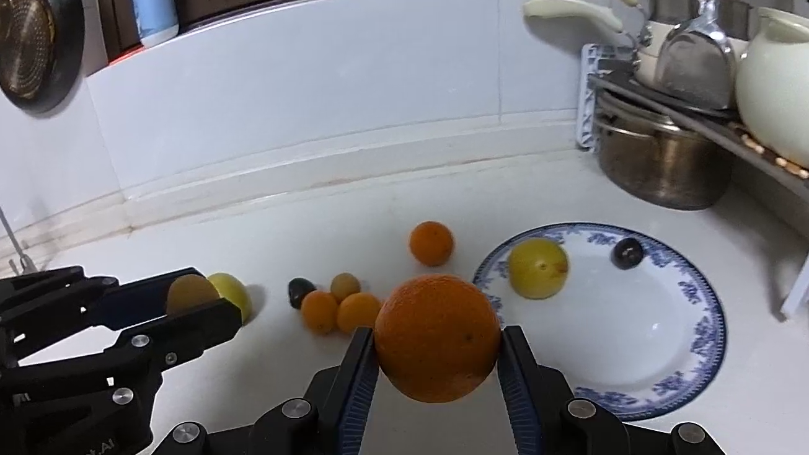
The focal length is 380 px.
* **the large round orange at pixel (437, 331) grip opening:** 3.5 cm
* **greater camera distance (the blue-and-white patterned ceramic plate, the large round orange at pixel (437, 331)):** the blue-and-white patterned ceramic plate
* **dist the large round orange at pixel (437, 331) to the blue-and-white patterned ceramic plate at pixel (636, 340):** 22.5 cm
